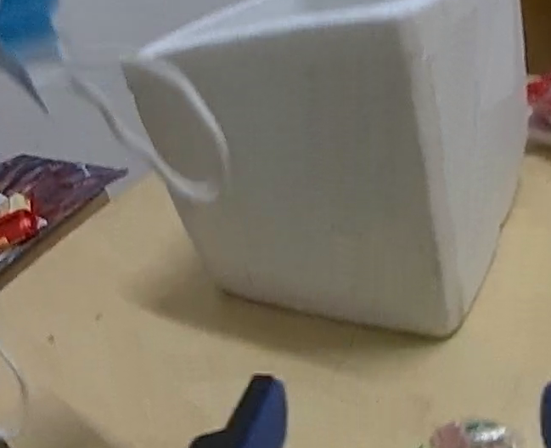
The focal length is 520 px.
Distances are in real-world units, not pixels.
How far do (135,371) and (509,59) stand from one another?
0.947 feet

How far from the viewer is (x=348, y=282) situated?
0.259 metres

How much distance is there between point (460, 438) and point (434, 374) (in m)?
0.054

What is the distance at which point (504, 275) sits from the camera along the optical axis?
272mm

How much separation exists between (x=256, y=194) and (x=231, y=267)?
71 millimetres

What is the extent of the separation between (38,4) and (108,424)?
226mm

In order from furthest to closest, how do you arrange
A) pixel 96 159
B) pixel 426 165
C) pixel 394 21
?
pixel 96 159
pixel 426 165
pixel 394 21

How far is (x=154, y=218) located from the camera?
0.478m

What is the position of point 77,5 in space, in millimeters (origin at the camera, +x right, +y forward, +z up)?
(-485, 1077, 494)

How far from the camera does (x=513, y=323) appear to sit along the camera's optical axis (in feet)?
0.787

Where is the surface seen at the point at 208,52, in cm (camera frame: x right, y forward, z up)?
(-3.3, 22.5, 7.6)

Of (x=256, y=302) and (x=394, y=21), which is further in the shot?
(x=256, y=302)

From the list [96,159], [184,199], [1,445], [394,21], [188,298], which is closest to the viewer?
[394,21]

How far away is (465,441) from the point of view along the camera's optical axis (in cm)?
17.5

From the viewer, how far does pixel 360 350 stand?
26.1 cm

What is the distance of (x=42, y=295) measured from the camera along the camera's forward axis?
429mm

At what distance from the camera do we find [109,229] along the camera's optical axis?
19.36 inches

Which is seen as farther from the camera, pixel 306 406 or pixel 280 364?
pixel 280 364

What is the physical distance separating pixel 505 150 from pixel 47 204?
0.538 meters

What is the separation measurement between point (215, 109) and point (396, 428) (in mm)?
167

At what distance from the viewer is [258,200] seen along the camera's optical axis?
262mm

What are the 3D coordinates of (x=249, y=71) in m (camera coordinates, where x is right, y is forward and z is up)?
(-0.013, 0.218, 0.065)

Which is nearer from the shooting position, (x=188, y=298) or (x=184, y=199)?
(x=184, y=199)
